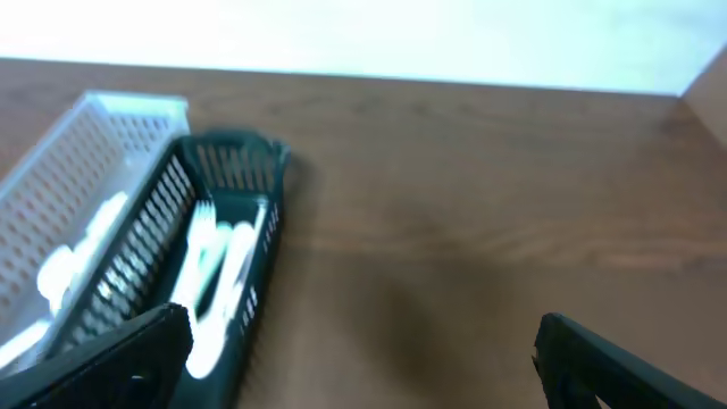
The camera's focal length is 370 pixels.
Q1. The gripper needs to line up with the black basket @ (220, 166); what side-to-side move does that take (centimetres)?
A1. It comes to 16.0 centimetres to the left.

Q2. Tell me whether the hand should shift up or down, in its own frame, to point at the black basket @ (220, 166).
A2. For pointing at the black basket @ (220, 166), the required vertical shift in the gripper's frame is down.

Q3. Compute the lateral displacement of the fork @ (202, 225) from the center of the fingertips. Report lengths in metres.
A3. 0.179 metres to the left to line up with the fork @ (202, 225).

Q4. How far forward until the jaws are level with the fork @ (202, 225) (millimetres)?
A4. 293 millimetres ahead.

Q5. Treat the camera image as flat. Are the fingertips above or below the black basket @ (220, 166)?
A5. In the camera image, the fingertips are below the black basket @ (220, 166).

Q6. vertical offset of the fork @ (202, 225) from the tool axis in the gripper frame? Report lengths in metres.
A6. The up/down move of the end effector in its own frame that lines it up with the fork @ (202, 225) is 0.124 metres down.

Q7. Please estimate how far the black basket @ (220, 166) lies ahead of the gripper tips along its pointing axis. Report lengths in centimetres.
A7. About 32.4 centimetres.

